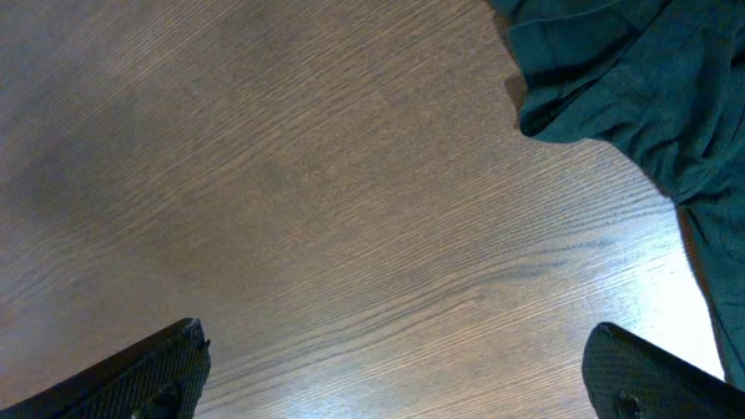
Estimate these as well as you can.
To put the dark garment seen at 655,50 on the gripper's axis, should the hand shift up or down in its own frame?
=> up
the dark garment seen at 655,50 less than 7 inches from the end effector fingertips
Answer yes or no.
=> no
